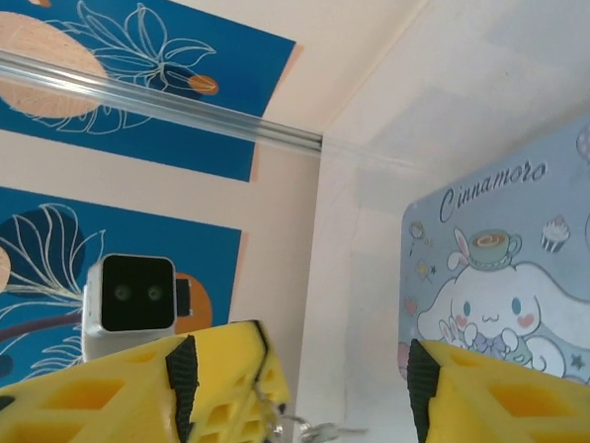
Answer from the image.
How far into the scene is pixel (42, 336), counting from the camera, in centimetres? Approximately 64.9 centimetres.
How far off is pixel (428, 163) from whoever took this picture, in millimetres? It's about 423 millimetres away.
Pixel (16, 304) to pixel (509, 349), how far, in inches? approx 29.2 inches
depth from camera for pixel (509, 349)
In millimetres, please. About 188 millimetres from the camera.
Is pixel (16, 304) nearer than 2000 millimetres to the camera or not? yes
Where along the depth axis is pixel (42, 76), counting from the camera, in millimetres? Pixel (42, 76) sits about 747 millimetres away.
